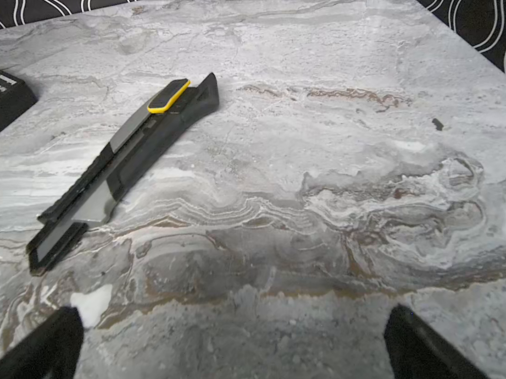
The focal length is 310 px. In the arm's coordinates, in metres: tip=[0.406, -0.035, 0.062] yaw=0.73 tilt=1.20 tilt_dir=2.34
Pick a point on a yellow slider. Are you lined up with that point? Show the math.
Yellow slider: pixel (169, 96)
Where the gripper would land if lowered straight down: (251, 361)
Offset right in the picture ≈ -0.052 m
Offset up in the picture ≈ 0.139 m
Picture right, in the arm's axes = (cos(yaw), sin(yaw)) = (cos(0.73), sin(0.73)) = (0.745, 0.667)
Picture up, in the arm's axes = (-sin(yaw), cos(yaw)) = (-0.667, 0.745)
Move = offset right * picture right + offset up * picture up = -0.052 * (0.745, 0.667) + 0.139 * (-0.667, 0.745) = (-0.131, 0.069) m
New position = tip + move = (0.406, -0.035) + (-0.131, 0.069) = (0.275, 0.034) m
Distance to move = sqrt((-0.131)^2 + 0.069^2) = 0.148 m
Lined up (within 0.02 m)? 0.148 >= 0.02, so no
